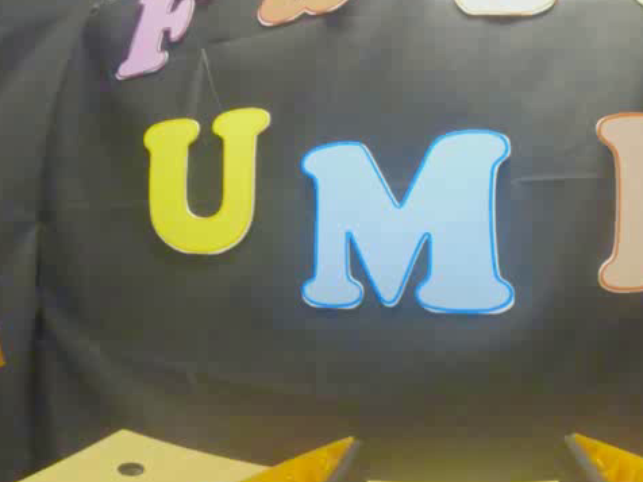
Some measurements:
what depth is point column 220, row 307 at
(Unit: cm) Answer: 78.8
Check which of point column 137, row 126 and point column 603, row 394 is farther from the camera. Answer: point column 137, row 126
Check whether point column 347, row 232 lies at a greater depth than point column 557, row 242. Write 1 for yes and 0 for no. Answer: 1
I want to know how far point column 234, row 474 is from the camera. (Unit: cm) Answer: 68.4
